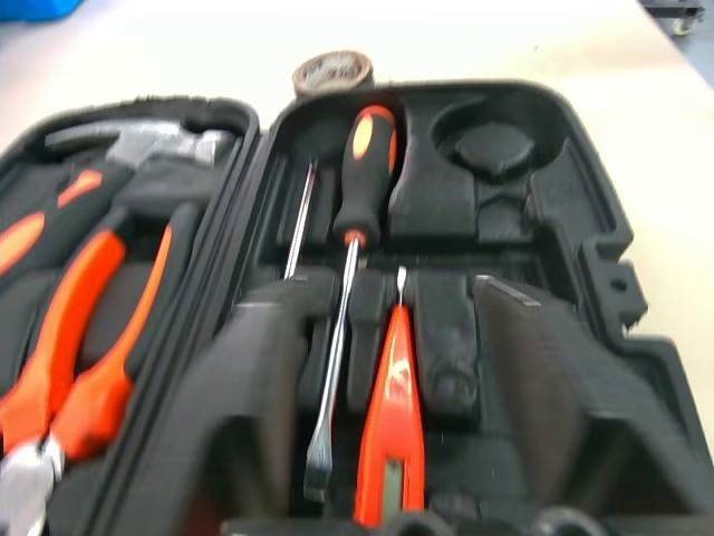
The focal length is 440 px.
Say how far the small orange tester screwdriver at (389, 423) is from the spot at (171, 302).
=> 8.9 cm
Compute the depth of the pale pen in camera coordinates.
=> not in this picture
